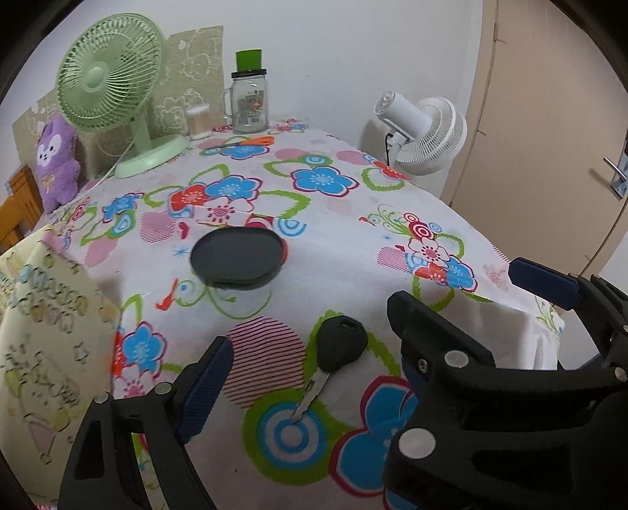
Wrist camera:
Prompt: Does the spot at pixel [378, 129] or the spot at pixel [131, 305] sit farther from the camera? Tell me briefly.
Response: That's the spot at pixel [378, 129].

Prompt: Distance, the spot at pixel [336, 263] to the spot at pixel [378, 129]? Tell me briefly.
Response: The distance is about 29.7 inches.

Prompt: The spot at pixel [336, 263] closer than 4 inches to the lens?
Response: No

